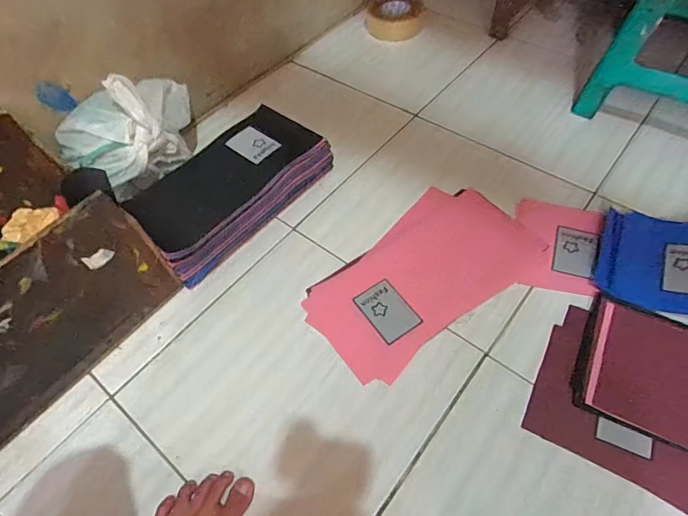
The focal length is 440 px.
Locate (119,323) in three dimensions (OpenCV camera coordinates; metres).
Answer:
(-0.354, 0.103, 0.690)

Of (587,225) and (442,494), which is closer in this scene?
(442,494)

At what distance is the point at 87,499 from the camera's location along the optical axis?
1.895ft

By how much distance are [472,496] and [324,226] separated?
1.601 ft

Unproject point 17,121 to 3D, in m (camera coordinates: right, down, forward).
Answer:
(-0.549, -0.230, 0.736)

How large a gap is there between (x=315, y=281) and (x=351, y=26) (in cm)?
77.7

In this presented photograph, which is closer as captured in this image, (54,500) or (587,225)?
(54,500)

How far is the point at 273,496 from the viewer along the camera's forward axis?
563mm

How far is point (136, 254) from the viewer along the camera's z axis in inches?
25.33

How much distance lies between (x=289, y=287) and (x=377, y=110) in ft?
1.689

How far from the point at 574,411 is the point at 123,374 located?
66.4 centimetres

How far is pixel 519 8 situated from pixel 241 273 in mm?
962

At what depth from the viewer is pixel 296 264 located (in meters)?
0.767

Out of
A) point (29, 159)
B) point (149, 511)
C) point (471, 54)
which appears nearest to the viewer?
point (149, 511)

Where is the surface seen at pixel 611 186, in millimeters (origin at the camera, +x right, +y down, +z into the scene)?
(511, -137, 835)

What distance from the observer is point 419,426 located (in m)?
0.601

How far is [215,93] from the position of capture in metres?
1.005

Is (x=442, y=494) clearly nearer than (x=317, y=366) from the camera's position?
Yes

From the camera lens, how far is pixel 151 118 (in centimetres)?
73.0

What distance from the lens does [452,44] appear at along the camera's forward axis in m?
1.104

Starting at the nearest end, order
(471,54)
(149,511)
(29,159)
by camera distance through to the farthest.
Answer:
(149,511)
(29,159)
(471,54)

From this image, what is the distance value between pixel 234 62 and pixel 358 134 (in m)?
0.337

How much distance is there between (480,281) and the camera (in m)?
0.742
